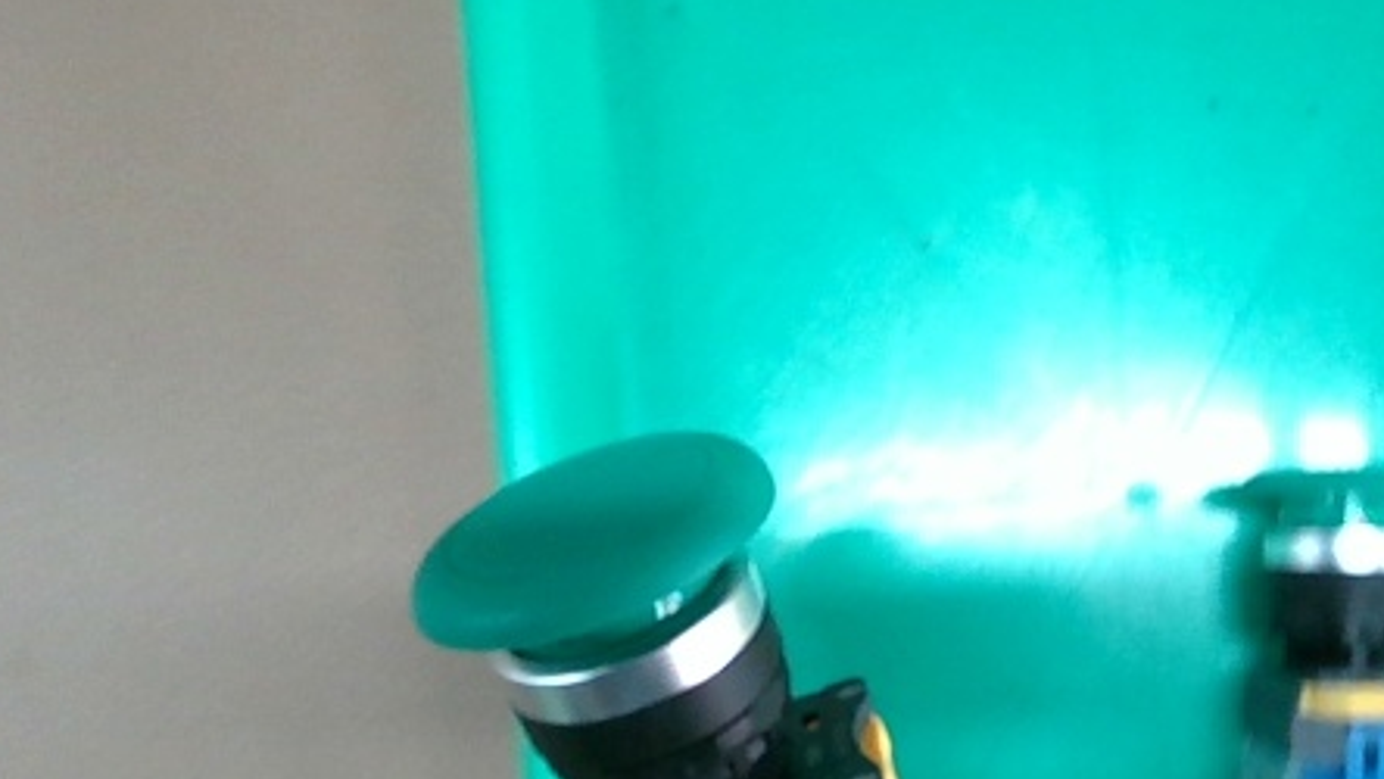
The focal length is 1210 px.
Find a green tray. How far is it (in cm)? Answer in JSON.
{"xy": [1048, 160], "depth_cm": 25.1}
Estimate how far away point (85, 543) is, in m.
0.267
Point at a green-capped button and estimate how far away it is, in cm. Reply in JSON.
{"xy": [590, 549], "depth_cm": 12.1}
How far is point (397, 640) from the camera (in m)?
0.261
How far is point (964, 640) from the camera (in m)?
0.251
